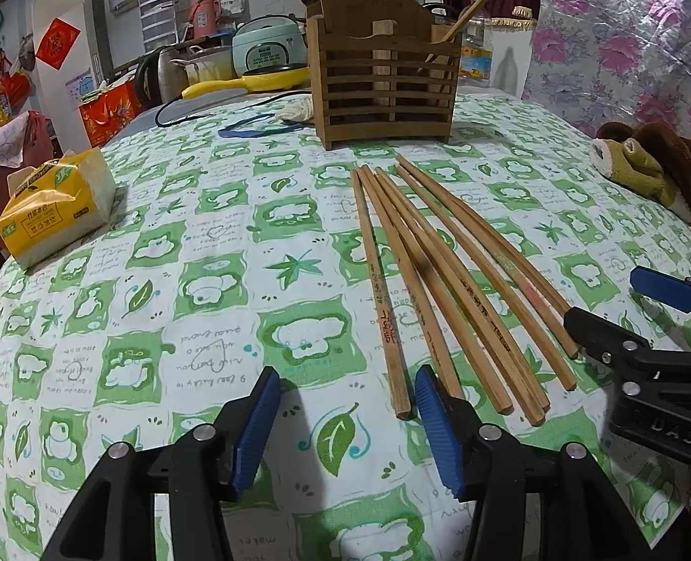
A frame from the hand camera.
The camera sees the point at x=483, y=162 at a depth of 26.8cm.
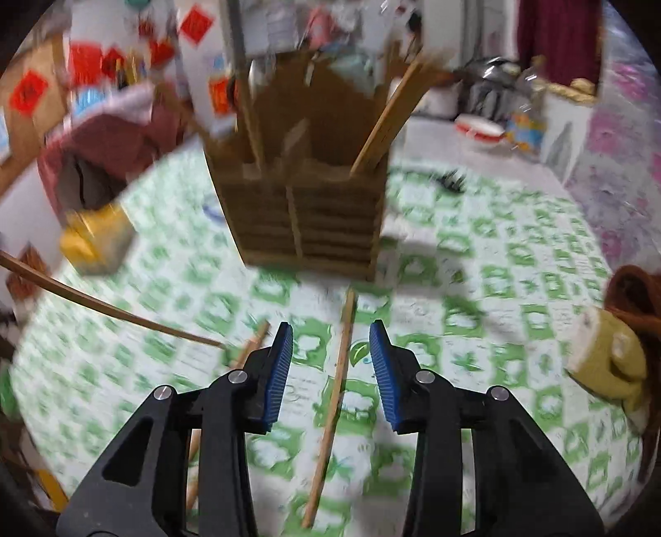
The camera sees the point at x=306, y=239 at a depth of 22.2cm.
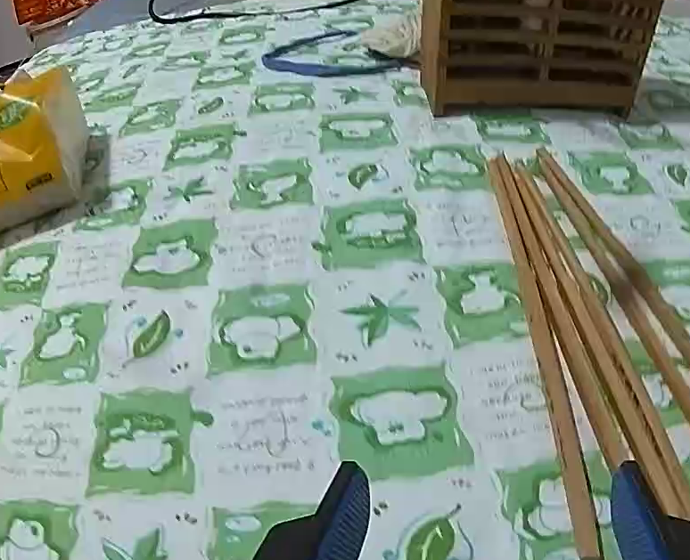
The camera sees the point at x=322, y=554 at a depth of 8.1cm.
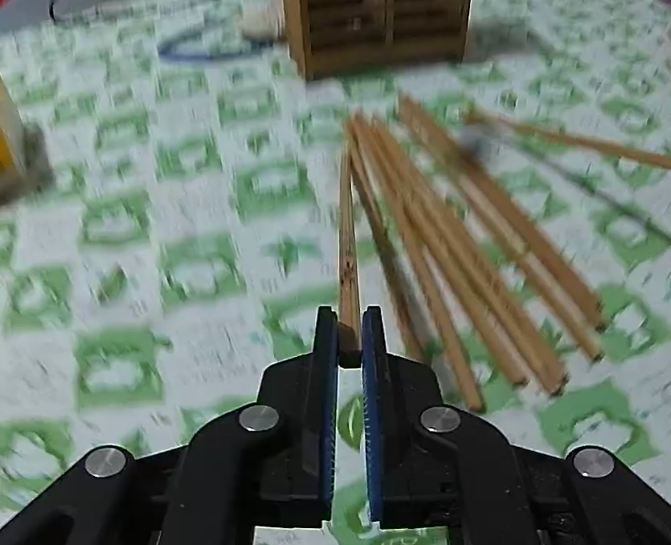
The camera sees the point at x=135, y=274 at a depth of 24.2cm.
